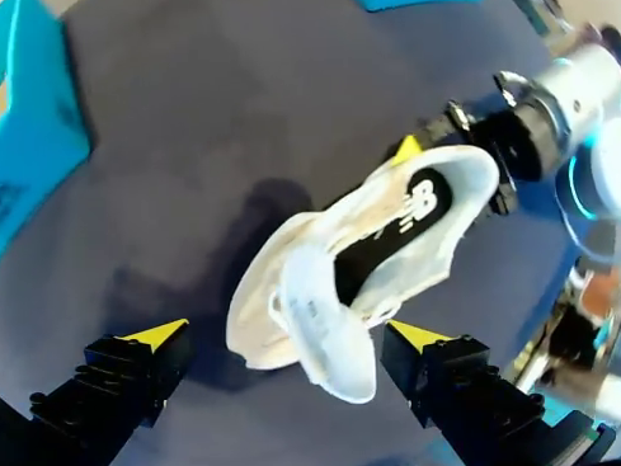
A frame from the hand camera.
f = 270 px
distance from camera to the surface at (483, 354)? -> Estimated at 6.8 cm.
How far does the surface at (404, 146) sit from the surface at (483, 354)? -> Looks like 22.0 cm.
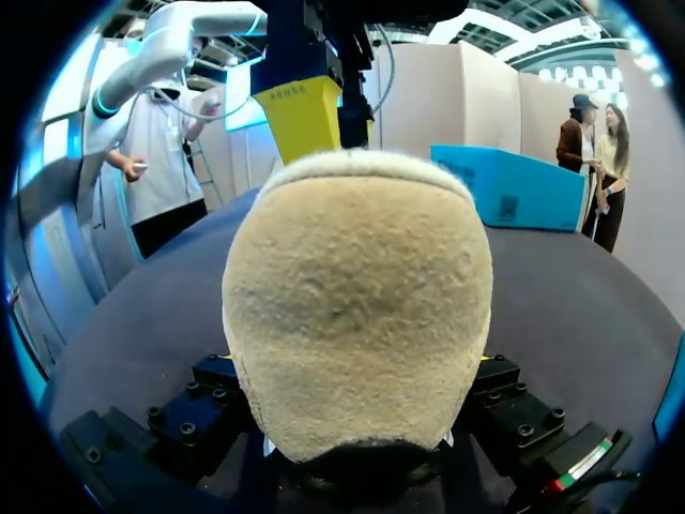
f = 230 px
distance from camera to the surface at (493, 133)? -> Estimated at 136.9 cm.
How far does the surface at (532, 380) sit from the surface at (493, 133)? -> Looks like 198.1 cm.
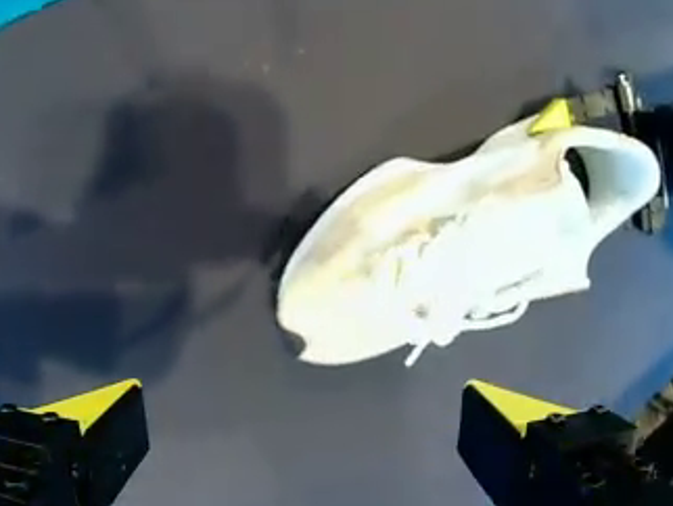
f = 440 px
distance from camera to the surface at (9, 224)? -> Estimated at 24.3 cm.
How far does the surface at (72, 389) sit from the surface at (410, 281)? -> Looks like 25.8 cm.
